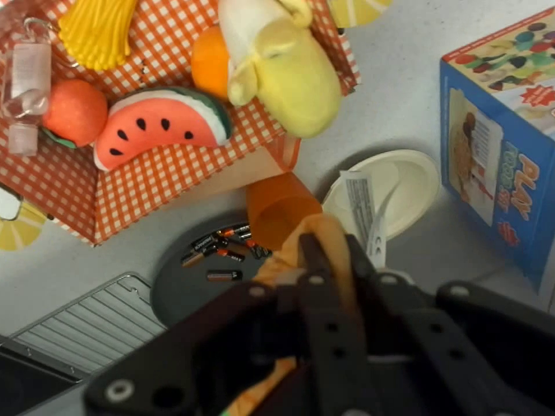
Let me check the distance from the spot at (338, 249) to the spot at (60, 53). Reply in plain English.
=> Estimated: 288 mm.
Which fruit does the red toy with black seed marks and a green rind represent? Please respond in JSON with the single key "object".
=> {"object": "watermelon slice"}
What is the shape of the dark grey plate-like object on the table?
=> Round
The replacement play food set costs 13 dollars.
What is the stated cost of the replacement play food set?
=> The replacement play food set costs 13 dollars.
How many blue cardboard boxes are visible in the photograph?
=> One
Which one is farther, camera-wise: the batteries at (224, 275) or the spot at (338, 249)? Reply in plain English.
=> Looks like the batteries.
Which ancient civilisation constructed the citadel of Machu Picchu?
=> The Inca civilisation
